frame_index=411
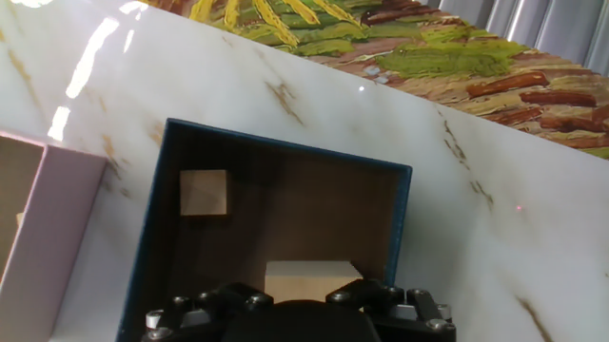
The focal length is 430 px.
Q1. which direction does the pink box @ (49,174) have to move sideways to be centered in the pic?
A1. right

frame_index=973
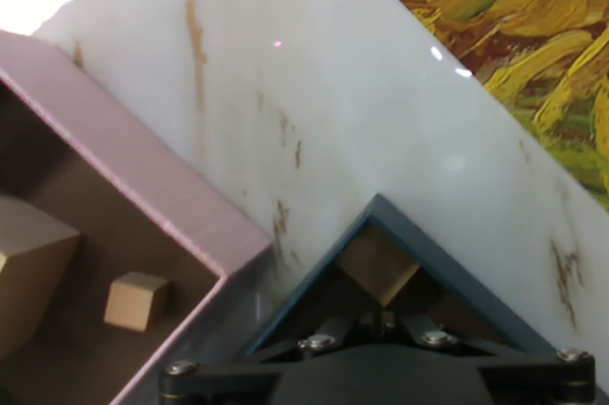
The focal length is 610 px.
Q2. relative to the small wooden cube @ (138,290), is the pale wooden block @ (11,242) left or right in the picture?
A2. left

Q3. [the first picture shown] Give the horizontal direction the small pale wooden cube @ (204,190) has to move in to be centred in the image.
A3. right

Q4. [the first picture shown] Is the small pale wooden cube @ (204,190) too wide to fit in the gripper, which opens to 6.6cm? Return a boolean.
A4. false

